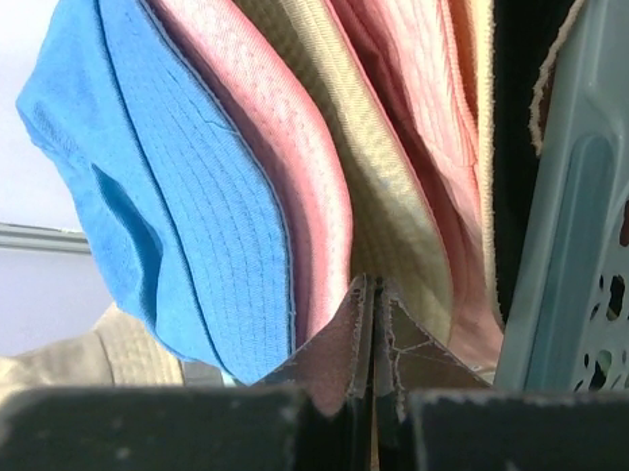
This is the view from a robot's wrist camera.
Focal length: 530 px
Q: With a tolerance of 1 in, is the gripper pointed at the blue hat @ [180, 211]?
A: No.
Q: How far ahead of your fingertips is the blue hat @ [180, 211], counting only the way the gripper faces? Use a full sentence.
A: For the fingertips to be even with the blue hat @ [180, 211], the arm must advance 3.2 cm.
